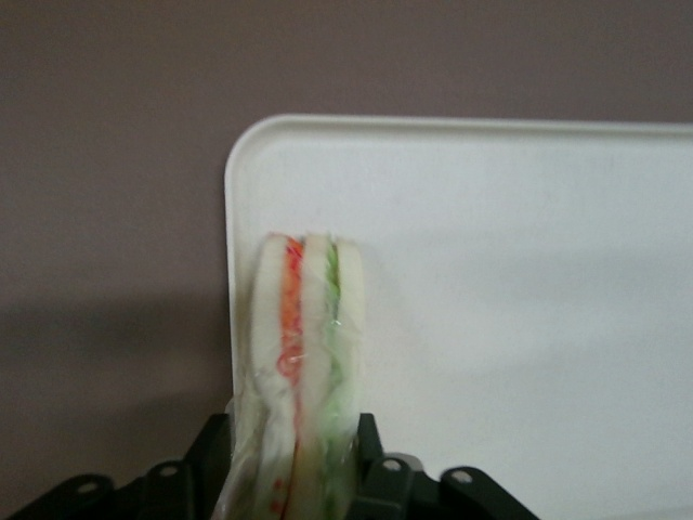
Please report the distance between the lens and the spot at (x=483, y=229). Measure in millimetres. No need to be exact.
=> 253
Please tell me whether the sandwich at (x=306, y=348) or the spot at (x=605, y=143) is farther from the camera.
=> spot at (x=605, y=143)
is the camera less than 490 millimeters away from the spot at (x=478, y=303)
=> yes
